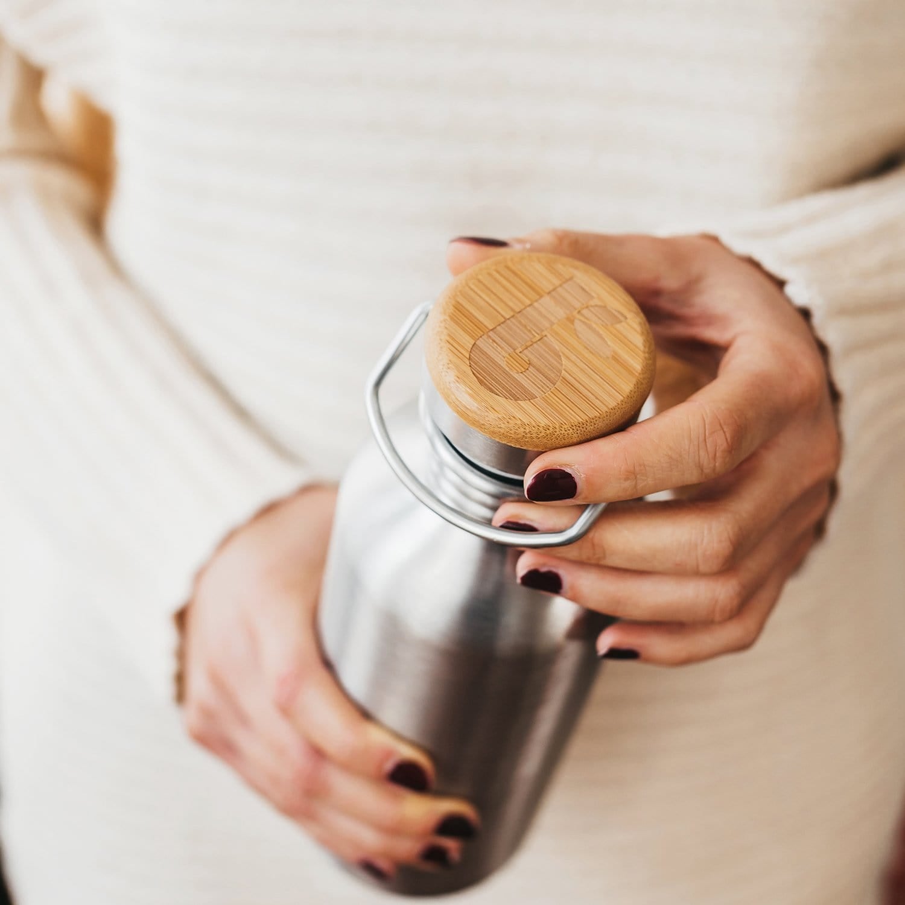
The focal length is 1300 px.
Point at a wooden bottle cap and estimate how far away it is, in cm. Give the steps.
Location: (539, 351)
Edge pixels: (427, 326), (651, 376)
Size in the image = √((651 − 427)² + (376 − 326)²) = 230 px
Real size ≈ 5.4 cm
Distance from the camera = focal length × real size / size in the image = 1300 × 5.4 / 230 = 30.5 cm
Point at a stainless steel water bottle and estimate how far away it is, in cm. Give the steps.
Location: (446, 546)
Edge pixels: (423, 894), (523, 256)
Size in the image = √((523 − 423)² + (894 − 256)²) = 646 px
Real size ≈ 16.9 cm
Distance from the camera = focal length × real size / size in the image = 1300 × 16.9 / 646 = 34.0 cm
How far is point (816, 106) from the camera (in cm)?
43.9
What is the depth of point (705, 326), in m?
0.366
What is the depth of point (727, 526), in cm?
33.0
